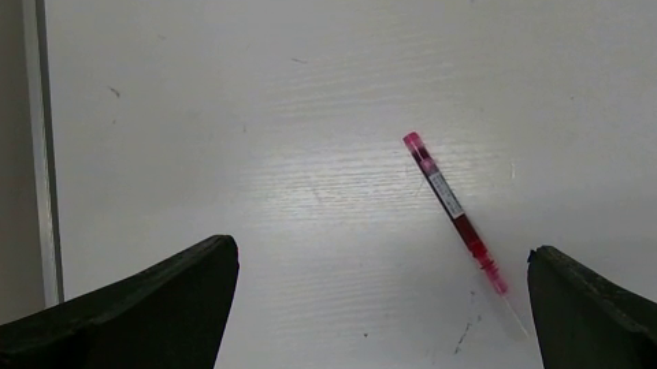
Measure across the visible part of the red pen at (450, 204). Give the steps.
True size ≈ 11.2 cm
Edge pixels: (408, 134), (504, 293)
Size in the image = √((504 − 408)² + (293 − 134)²) = 186 px
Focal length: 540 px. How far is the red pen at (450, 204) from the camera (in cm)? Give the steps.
Depth = focal length × true size / size in the image = 540 × 11.2 / 186 = 32.5 cm
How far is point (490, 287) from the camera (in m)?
0.33
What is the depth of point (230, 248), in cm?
14.8
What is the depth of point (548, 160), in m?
0.32
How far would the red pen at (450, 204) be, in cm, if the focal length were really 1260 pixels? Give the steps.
Depth = focal length × true size / size in the image = 1260 × 11.2 / 186 = 75.9 cm
